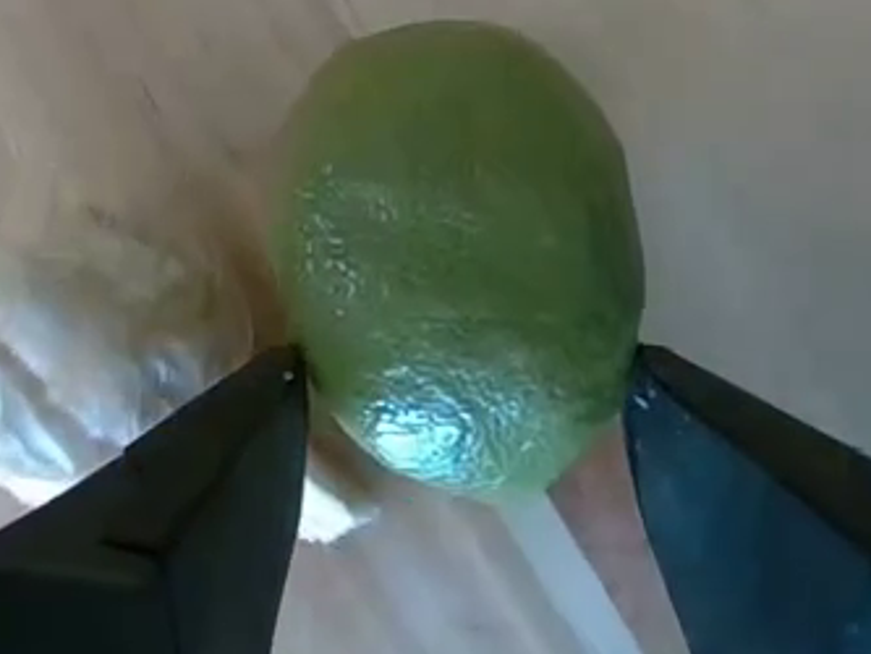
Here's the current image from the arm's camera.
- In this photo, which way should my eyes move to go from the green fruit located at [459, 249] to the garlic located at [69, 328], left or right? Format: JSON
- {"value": "left"}
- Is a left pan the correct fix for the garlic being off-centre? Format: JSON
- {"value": "yes"}
